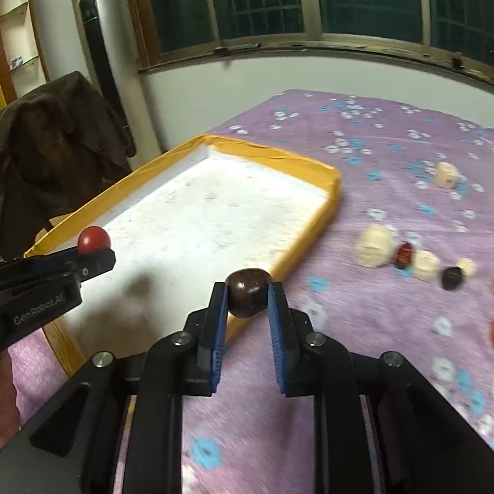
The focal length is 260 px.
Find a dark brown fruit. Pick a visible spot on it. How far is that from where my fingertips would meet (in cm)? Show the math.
Where the fingertips would meet: at (248, 297), depth ≈ 12.9 cm
Dark brown fruit: at (248, 292), depth ≈ 11.3 cm
Ahead = object depth - fingertip depth = 11.3 - 12.9 = -1.6 cm
Right of the fingertips ≈ 0.0 cm
Down from the fingertips ≈ -0.7 cm
Total distance = sqrt(ahead^2 + right^2 + down^2) = sqrt((-1.6)^2 + 0.0^2 + (-0.7)^2) = 1.7 cm
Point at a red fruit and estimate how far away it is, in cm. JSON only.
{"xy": [94, 240], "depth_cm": 17.5}
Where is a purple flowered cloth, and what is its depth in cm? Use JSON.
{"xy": [395, 138], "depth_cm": 39.7}
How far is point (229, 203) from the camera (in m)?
0.30
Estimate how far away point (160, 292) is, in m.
0.22
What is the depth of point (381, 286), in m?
0.20
